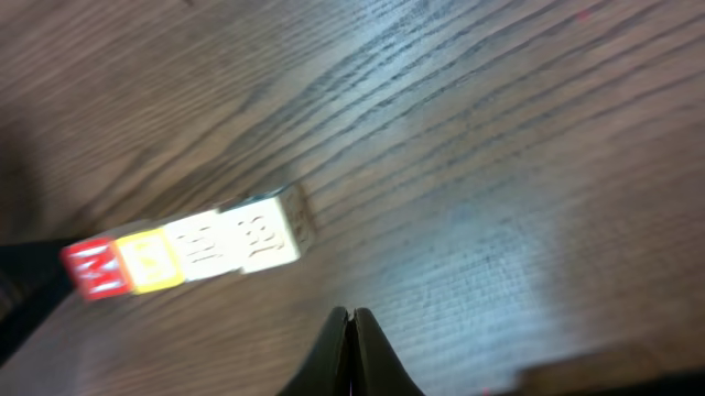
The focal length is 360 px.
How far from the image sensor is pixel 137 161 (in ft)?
0.643

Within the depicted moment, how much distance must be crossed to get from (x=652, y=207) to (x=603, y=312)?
5.4cm

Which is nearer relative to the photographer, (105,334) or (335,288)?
(335,288)

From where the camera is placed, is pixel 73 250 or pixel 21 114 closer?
pixel 73 250

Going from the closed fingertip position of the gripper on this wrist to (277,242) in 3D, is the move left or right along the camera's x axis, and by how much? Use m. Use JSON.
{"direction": "left", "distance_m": 0.032}

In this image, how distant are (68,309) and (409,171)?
0.782 feet

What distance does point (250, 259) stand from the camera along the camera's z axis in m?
0.163

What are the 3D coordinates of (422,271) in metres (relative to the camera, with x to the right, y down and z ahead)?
(0.037, 0.038, 0.181)

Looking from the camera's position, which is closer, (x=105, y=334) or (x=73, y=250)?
(x=73, y=250)

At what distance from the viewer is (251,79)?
0.173 m

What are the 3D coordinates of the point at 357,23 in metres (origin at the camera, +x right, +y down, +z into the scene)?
(0.004, -0.077, 0.158)

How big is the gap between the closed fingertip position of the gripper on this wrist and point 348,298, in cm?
10.0

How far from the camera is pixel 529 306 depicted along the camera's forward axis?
175mm

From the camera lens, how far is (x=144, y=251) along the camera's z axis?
0.568ft

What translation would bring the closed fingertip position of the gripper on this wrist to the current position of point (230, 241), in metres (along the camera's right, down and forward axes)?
(-0.054, -0.014, 0.068)

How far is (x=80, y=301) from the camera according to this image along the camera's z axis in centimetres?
22.9

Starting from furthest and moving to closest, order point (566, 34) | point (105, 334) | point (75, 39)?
point (105, 334)
point (75, 39)
point (566, 34)

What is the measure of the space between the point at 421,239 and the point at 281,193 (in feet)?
0.235

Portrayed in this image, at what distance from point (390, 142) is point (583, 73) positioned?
0.084 meters

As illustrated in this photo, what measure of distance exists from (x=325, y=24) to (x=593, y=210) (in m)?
0.146

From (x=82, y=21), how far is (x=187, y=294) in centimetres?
15.7

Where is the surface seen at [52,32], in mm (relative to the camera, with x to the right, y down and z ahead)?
(-156, -86, 186)

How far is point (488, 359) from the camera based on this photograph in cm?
18.6

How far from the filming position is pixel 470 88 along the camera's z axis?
15.6 cm

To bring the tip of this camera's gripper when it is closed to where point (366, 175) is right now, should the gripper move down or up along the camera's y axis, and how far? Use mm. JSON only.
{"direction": "up", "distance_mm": 45}

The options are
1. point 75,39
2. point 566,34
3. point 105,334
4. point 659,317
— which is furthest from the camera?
point 105,334

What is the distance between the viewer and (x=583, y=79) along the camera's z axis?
14.7cm
